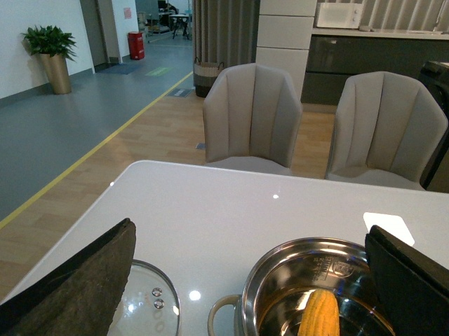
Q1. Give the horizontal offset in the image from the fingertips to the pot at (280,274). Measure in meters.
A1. 0.068 m to the right, more or less.

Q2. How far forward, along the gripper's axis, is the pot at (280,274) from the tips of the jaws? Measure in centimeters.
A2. It's 17.8 cm.

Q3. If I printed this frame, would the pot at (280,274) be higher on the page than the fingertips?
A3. No.

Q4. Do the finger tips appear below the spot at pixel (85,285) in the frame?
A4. No.

